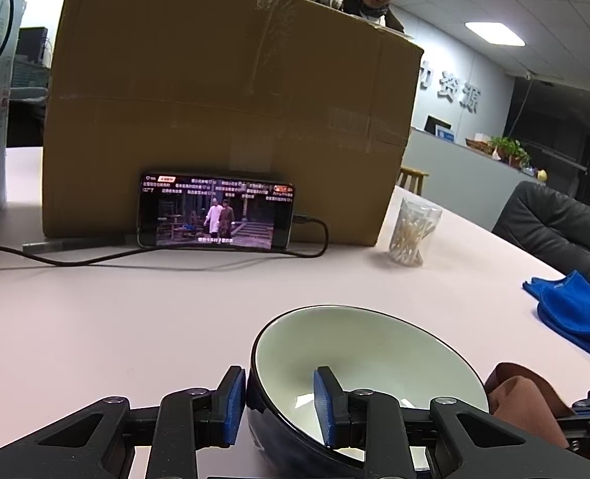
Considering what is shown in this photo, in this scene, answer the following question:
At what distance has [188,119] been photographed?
353 millimetres

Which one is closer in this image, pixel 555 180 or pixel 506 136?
pixel 555 180

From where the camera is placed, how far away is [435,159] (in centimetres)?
323.0

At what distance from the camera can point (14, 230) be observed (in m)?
0.34

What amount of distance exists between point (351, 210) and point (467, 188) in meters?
3.26

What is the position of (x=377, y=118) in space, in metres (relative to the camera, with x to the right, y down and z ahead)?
(0.101, -0.150, 0.442)

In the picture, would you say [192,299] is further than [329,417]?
Yes

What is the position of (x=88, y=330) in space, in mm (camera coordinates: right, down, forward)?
(-138, 58, 222)

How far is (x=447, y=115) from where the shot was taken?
16.255 ft

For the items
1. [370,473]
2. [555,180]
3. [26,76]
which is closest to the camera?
[370,473]

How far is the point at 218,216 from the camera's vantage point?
1.266 ft

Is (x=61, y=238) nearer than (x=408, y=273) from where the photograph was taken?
Yes

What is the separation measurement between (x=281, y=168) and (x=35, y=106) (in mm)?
1286

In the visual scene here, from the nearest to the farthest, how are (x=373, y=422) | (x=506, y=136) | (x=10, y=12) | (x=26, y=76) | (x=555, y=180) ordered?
1. (x=373, y=422)
2. (x=10, y=12)
3. (x=26, y=76)
4. (x=555, y=180)
5. (x=506, y=136)

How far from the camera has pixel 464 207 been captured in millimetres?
3359

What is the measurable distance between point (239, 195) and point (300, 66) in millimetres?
156

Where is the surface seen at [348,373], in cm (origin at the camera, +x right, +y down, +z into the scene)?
(3.0, 7.3, 19.8)

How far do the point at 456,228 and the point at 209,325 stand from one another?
69.1cm

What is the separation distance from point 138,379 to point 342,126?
0.35 meters

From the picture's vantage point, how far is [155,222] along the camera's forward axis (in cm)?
36.1

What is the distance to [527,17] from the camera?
2.94 meters

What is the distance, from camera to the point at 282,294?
1.088ft

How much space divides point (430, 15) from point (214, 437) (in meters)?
5.23
